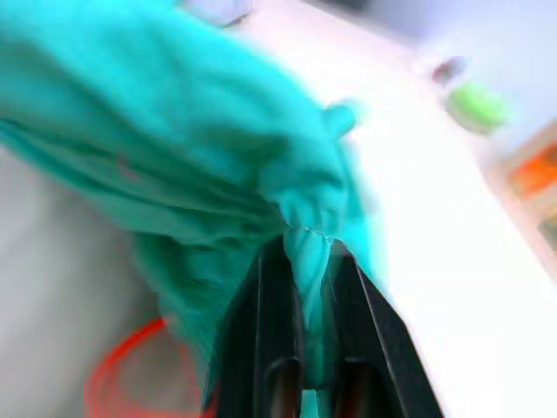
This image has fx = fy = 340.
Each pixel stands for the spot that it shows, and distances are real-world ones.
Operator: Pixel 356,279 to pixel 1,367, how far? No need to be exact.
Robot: It comes to 166 millimeters.
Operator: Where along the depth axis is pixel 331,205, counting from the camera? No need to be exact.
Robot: Maybe 78 millimeters.
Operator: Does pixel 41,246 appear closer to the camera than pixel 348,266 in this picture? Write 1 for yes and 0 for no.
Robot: 0
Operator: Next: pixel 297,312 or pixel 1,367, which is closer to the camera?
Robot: Pixel 297,312 is closest.
